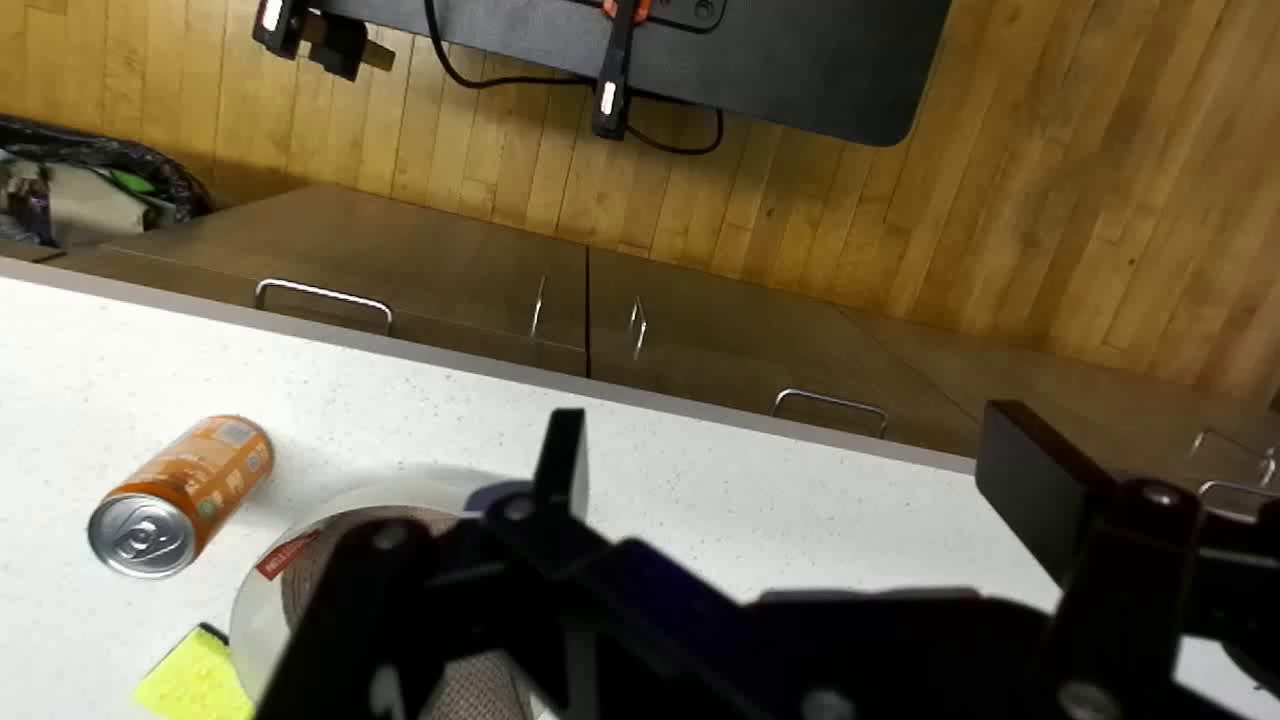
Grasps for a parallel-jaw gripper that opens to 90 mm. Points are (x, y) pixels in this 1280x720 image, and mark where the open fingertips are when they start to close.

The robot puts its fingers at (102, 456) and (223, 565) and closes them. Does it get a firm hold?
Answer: Yes

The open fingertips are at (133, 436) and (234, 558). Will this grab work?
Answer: Yes

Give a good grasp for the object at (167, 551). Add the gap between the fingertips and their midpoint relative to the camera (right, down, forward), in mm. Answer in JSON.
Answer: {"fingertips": [[114, 463], [227, 550]], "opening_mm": 77, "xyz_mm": [-270, 84, 421]}

